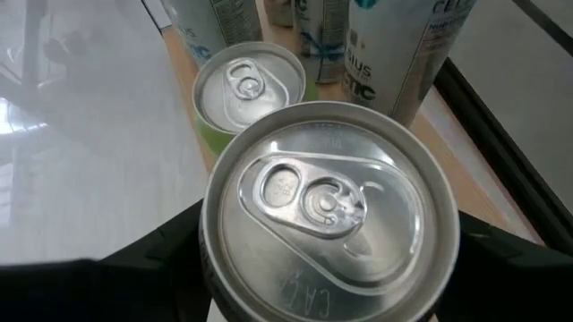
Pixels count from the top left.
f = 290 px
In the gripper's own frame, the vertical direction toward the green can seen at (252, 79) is up.
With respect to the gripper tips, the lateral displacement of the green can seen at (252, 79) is 1.1 in left.
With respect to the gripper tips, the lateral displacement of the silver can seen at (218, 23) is 2.1 in left.
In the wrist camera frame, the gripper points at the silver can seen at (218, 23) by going up.
